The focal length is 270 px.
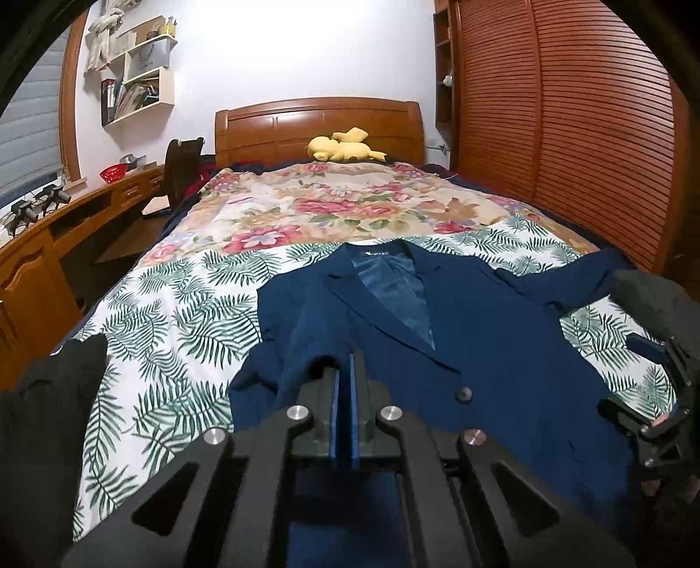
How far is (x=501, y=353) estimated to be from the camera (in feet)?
0.985

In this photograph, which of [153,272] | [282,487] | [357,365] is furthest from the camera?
[153,272]

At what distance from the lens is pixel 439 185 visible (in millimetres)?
1165

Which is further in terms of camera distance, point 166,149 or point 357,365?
point 166,149

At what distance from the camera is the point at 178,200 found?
1027mm

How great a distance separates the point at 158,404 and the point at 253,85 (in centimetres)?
198.0

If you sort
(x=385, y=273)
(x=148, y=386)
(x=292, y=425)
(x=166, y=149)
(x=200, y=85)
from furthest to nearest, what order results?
(x=166, y=149)
(x=200, y=85)
(x=385, y=273)
(x=148, y=386)
(x=292, y=425)

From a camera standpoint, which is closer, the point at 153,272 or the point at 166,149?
the point at 153,272

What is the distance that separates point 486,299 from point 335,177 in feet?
3.780

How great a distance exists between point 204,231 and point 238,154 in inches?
41.92

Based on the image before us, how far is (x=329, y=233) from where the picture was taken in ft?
2.244

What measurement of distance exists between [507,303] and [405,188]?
0.922 m

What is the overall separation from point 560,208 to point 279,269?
107.3 cm

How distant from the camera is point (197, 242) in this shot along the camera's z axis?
0.697 m

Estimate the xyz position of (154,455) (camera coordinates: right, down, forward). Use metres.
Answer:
(-0.194, 0.166, 0.179)

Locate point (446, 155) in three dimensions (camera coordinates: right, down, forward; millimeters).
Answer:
(804, -1106, 1891)

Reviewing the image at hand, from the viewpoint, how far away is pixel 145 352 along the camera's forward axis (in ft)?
1.018

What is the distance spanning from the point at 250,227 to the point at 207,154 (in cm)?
127.6

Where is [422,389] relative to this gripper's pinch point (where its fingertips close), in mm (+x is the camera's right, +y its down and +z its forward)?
(80, 70, 135)

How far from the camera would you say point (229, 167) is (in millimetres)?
1386

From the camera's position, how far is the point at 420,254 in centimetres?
51.6

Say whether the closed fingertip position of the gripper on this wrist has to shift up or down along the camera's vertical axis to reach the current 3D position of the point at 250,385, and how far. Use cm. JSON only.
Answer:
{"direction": "down", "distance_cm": 6.5}

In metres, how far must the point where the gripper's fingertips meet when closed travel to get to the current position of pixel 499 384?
0.226

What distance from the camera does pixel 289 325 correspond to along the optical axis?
34.7 cm

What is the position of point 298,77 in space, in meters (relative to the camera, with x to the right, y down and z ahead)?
(-0.343, -1.489, 1.411)

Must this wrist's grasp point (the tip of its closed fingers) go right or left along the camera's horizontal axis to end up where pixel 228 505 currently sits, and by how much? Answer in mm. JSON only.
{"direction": "left", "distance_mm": 32}

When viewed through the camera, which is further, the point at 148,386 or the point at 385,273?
the point at 385,273
